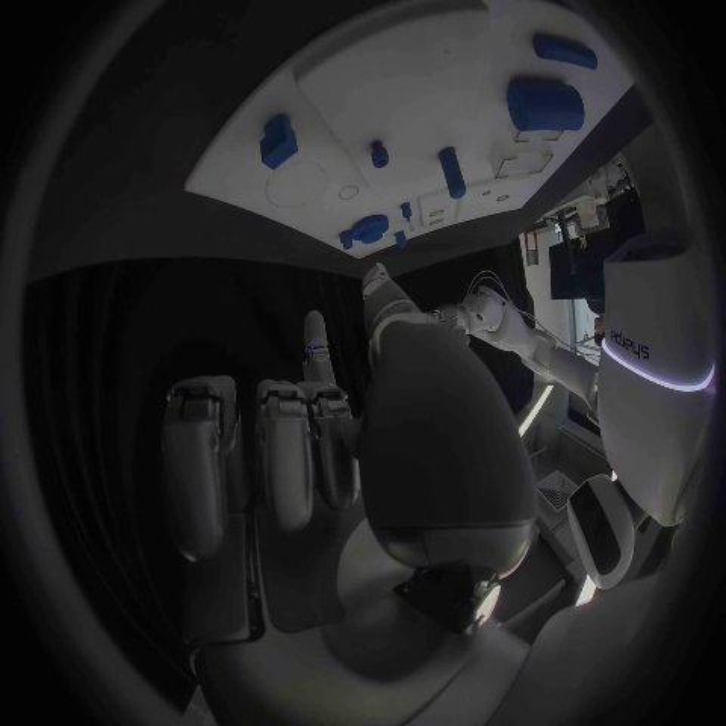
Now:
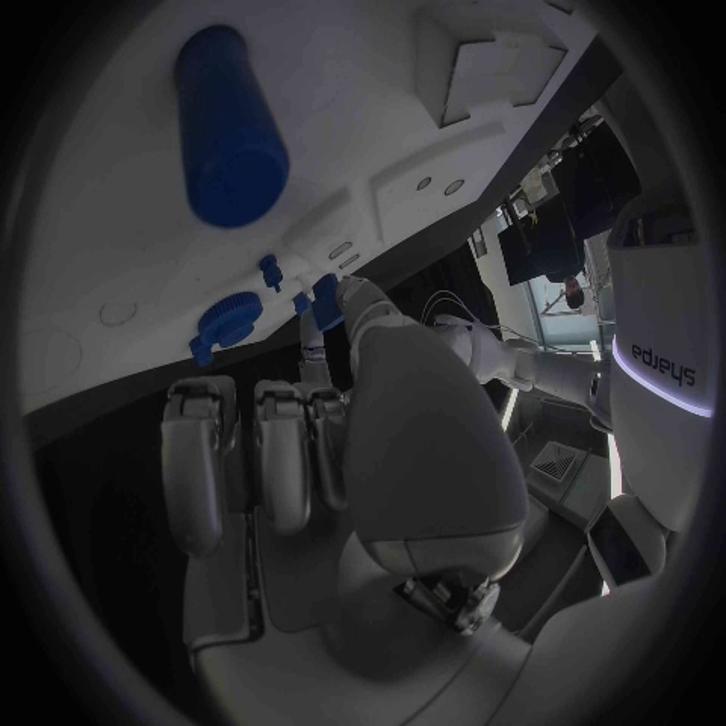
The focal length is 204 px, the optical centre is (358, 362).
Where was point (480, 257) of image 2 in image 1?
[530, 266]
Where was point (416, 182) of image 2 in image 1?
[482, 192]
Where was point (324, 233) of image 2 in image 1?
[434, 202]
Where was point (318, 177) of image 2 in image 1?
[444, 180]
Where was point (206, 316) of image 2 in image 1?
[361, 221]
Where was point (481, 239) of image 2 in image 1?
[535, 249]
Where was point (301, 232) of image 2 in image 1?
[427, 198]
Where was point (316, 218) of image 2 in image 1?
[435, 195]
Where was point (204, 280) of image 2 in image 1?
[380, 200]
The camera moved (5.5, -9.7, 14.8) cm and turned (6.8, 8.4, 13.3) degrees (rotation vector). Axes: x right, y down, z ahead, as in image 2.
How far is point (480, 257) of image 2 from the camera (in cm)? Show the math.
Same point in image 1: (530, 266)
Lens distortion: too large to triangulate
Estimated depth ≈ 259.0 cm
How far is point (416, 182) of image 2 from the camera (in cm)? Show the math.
Same point in image 1: (482, 192)
Lens distortion: too large to triangulate
Estimated depth ≈ 12.6 cm
